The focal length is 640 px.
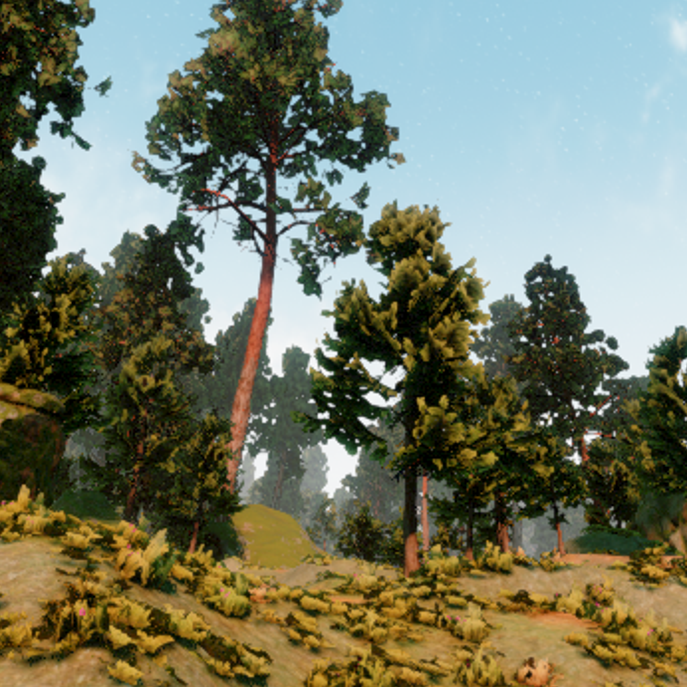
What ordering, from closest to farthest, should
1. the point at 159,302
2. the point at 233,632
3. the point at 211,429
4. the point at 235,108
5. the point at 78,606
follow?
the point at 78,606, the point at 233,632, the point at 211,429, the point at 235,108, the point at 159,302

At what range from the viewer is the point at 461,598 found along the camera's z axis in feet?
35.2

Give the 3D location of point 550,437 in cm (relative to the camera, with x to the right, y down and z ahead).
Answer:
(614, 265, 1951)

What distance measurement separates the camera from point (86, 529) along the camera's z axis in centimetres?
811

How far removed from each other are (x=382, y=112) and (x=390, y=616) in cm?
4932

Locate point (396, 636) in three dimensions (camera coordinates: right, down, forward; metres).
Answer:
(0.72, 4.02, 9.46)

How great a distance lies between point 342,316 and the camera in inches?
655

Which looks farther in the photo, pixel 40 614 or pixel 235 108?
pixel 235 108

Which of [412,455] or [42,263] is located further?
[42,263]

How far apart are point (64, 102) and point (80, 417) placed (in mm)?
19284

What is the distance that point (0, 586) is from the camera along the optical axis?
21.1 feet

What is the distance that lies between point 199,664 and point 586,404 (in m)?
52.1

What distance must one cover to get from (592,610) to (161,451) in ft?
111

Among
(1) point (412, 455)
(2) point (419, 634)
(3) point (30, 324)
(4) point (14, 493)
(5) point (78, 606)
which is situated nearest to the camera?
(5) point (78, 606)

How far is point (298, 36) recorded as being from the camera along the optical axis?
5877 centimetres

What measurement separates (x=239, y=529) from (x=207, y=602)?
38.2 meters

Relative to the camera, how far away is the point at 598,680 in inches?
331

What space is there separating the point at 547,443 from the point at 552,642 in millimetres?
10791

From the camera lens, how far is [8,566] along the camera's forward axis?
6793 mm

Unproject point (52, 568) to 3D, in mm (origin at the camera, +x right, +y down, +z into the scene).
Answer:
(-3064, 2307, 6907)

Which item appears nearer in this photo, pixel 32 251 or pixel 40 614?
pixel 40 614

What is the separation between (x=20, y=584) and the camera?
6.53 metres

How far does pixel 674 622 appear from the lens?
11734 mm
